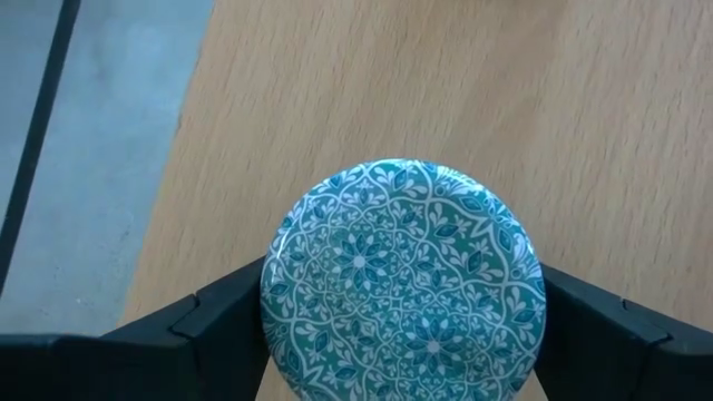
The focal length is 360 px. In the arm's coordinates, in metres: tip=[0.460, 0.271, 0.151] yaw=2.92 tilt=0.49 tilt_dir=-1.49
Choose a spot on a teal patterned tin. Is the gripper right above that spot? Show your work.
Teal patterned tin: pixel (403, 283)
Where the gripper would land: (393, 267)
Error right in the image ≈ 0.005 m
Error up in the image ≈ -0.002 m
Image right, in the arm's axes = (cos(yaw), sin(yaw)) = (cos(2.92), sin(2.92)) = (-0.976, 0.220)
Image up, in the arm's axes = (-sin(yaw), cos(yaw)) = (-0.220, -0.976)
Move = error right · image right + error up · image up = 0.005 · (-0.976, 0.220) + (-0.002) · (-0.220, -0.976) = (-0.004, 0.003) m
Goal = tip + move = (0.460, 0.271) + (-0.004, 0.003) = (0.456, 0.274) m
Length of the move = √((-0.004)² + 0.003²) = 0.005 m
Lined up (within 0.02 m)? 0.005 < 0.02, so yes
